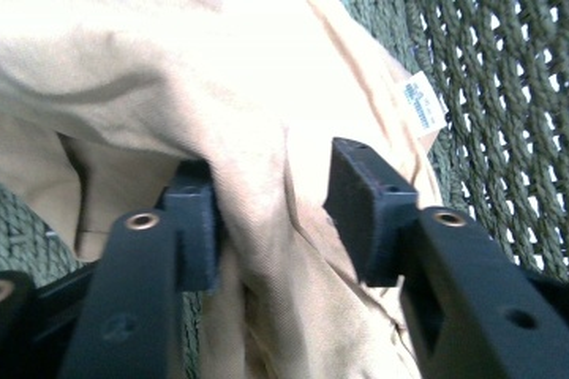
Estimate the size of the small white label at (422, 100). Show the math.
Real span: about 3.2 cm
Opposite edges: (411, 76), (437, 130)
Span in pixels = sqrt((437 - 411)^2 + (130 - 76)^2) = 60 px
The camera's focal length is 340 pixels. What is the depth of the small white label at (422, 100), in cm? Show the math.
Depth = focal length * real span / span in pixels = 340 * 3.2 / 60 = 18.1 cm
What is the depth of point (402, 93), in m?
0.176
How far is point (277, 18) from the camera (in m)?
0.141
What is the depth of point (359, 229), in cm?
8.7
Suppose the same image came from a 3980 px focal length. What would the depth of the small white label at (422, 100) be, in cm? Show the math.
Depth = focal length * real span / span in pixels = 3980 * 3.2 / 60 = 212.3 cm
